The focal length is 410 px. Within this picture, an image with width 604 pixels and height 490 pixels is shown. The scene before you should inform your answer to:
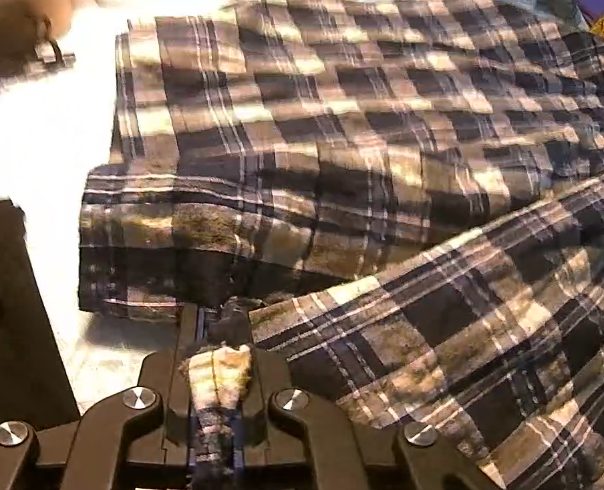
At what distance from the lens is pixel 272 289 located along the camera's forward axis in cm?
14.2

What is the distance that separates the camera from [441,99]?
22.7cm

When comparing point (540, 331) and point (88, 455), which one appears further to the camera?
point (540, 331)

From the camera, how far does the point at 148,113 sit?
18.0 cm

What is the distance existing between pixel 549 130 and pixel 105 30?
311 millimetres

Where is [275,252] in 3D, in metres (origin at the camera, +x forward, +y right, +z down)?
(0.138, -0.009, 0.003)

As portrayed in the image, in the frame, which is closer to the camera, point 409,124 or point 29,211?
point 29,211

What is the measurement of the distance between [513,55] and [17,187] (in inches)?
13.76

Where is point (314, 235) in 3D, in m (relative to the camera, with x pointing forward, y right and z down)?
(0.145, 0.004, -0.003)

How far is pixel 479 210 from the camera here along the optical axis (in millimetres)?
162

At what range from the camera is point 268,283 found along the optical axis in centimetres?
14.1

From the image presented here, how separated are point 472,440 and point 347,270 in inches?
2.95

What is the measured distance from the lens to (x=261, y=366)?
97mm

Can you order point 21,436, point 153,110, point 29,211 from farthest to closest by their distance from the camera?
point 153,110
point 29,211
point 21,436

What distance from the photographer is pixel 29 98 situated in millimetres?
189

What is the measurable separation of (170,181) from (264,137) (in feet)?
0.226

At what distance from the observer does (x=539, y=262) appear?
141mm

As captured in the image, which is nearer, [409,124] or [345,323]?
[345,323]

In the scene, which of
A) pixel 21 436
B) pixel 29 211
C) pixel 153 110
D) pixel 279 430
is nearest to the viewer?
pixel 21 436

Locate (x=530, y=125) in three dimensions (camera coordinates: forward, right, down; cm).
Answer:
(22.3, 14.8, -6.9)

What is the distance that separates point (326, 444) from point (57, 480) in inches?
1.93

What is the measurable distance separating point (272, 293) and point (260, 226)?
2.4 cm

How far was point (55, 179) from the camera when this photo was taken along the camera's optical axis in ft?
0.533
